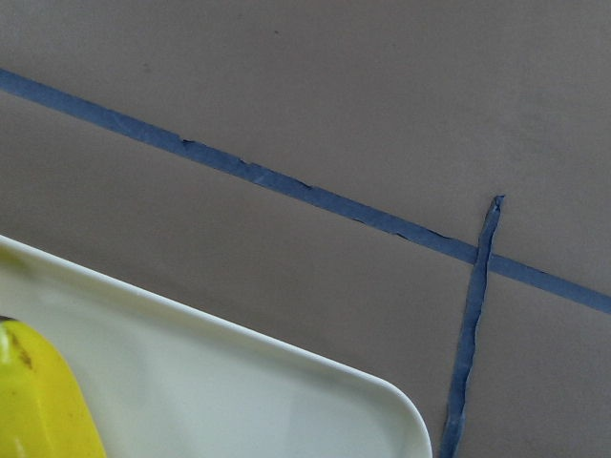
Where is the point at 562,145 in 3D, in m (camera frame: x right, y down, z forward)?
(0.154, -0.052, 0.265)

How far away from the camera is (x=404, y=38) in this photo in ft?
0.848

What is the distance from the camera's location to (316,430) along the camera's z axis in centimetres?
19.5

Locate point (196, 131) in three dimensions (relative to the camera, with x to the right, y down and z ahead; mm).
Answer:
(-54, -49, 218)

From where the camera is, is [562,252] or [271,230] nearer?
[271,230]

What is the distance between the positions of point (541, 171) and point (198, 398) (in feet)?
0.728

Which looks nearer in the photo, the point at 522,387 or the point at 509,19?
the point at 522,387

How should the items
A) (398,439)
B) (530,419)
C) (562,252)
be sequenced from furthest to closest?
(562,252) > (530,419) > (398,439)

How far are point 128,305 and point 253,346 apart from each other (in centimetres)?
5.6

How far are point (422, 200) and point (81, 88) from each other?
178 millimetres

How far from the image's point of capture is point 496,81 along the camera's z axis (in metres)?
0.266

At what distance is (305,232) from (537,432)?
0.152 meters

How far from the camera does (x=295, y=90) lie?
235mm

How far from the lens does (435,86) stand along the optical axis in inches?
10.05

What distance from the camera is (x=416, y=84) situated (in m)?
0.253

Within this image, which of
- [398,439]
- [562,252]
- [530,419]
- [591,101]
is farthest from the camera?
[591,101]

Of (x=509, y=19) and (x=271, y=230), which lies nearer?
(x=271, y=230)

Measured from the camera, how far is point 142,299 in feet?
0.618

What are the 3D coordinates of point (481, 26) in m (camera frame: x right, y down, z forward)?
(0.108, -0.127, 0.273)

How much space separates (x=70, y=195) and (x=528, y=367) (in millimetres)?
237

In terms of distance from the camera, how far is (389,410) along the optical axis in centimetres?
20.0

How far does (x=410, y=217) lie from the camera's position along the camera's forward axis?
0.232 m

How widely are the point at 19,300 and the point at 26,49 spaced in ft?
0.391
